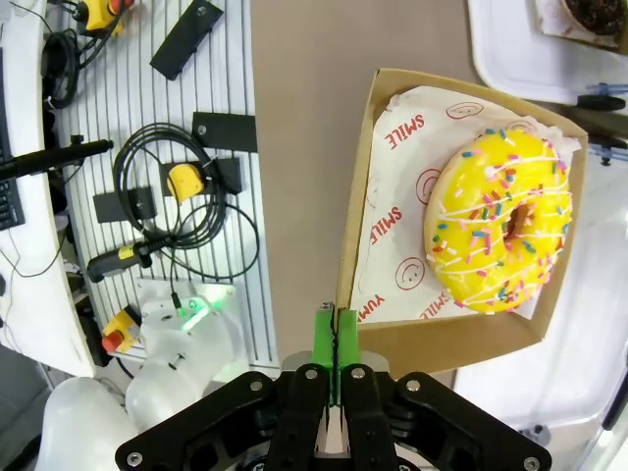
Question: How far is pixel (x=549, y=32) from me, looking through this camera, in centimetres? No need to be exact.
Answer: 29 centimetres.

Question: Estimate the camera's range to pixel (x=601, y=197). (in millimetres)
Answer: The depth is 342 millimetres.

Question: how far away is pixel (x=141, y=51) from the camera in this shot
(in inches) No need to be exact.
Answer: About 21 inches from the camera.

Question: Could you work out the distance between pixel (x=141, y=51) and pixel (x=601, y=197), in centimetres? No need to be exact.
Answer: About 78 centimetres.

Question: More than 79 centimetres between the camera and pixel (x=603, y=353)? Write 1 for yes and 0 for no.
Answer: 0

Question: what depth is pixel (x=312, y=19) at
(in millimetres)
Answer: Looks like 351 millimetres.

